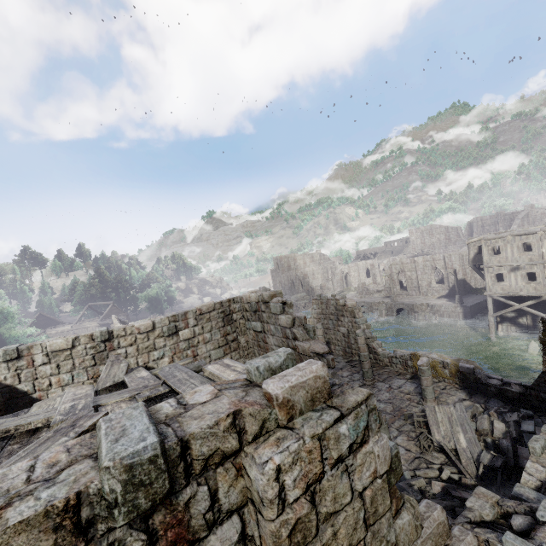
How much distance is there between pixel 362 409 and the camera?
2.45 m

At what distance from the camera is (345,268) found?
7231 cm

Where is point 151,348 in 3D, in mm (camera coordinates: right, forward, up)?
(-4745, 10656, -2947)

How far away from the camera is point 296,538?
6.50 ft

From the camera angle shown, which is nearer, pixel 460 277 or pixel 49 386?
pixel 49 386

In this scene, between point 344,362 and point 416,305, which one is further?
point 416,305

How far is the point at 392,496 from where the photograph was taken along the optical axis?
307cm

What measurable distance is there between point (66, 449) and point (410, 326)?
4103cm

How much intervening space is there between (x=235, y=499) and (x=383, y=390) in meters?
15.8

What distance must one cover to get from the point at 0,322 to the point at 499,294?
189ft

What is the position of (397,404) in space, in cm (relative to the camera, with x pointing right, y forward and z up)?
(639, 1395, -674)

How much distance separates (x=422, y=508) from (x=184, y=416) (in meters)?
3.62

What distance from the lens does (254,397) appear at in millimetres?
2371

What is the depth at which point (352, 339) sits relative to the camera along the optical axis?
2048cm

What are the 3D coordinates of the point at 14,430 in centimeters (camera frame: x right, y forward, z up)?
(-509, 538, -310)

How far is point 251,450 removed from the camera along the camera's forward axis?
6.80ft

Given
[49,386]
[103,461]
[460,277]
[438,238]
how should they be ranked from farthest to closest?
[438,238], [460,277], [49,386], [103,461]

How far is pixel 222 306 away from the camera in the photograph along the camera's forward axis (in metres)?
12.4

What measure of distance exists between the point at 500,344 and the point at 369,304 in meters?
23.0

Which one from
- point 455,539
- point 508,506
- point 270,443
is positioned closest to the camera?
point 270,443

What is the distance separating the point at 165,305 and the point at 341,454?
223ft

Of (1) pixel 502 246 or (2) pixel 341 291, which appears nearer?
(1) pixel 502 246

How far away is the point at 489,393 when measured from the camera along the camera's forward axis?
44.1ft
